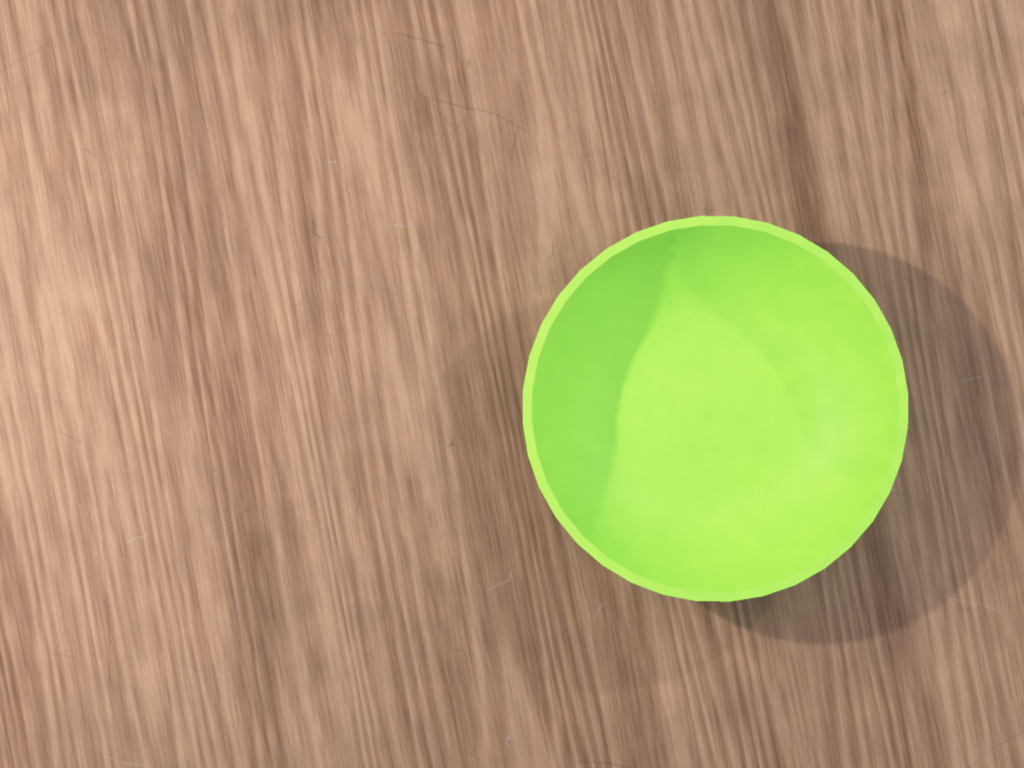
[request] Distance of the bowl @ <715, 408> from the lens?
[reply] Approximately 31.2 in
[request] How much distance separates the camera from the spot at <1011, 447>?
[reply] Approximately 31.4 in
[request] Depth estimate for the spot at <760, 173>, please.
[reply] Approximately 31.5 in
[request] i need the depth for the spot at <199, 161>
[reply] Approximately 31.5 in
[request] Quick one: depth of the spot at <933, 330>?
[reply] Approximately 31.4 in
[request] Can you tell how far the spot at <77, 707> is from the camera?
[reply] Approximately 31.2 in
